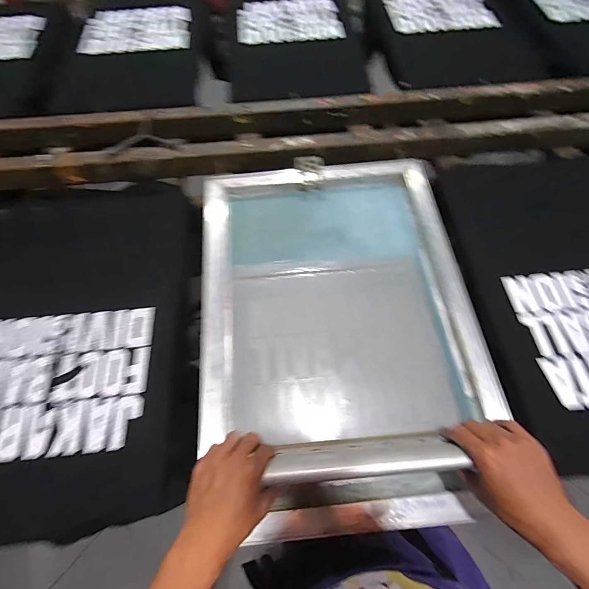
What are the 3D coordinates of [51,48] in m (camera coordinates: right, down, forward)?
(-0.738, -0.748, 0.998)

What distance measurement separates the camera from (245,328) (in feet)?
1.912

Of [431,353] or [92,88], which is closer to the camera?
[431,353]

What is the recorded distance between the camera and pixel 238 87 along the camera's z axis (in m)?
0.883

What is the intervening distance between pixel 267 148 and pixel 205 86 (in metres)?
0.349

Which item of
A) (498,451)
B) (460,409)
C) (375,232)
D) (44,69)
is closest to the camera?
(498,451)

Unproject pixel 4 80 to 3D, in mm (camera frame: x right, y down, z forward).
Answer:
(-900, -663, 1019)

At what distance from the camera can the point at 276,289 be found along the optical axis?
1.957 ft

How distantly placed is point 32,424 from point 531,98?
126.2cm

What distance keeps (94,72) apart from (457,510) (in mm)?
1422

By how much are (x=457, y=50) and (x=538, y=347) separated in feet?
3.227

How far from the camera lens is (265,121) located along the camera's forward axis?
0.815m

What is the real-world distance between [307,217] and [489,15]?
0.928m

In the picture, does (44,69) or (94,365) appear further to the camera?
(44,69)

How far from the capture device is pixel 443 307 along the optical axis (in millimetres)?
595

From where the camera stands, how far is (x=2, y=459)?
1.641 feet

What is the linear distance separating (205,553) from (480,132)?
931 mm

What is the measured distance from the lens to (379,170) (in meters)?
0.723

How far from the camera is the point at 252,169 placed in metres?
0.755

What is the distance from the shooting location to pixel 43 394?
55.0 centimetres

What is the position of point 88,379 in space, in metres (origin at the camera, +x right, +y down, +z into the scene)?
(-0.351, 0.145, 0.561)

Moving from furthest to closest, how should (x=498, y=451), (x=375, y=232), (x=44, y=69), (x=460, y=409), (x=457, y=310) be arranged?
1. (x=44, y=69)
2. (x=375, y=232)
3. (x=457, y=310)
4. (x=460, y=409)
5. (x=498, y=451)

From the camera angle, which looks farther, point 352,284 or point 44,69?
point 44,69
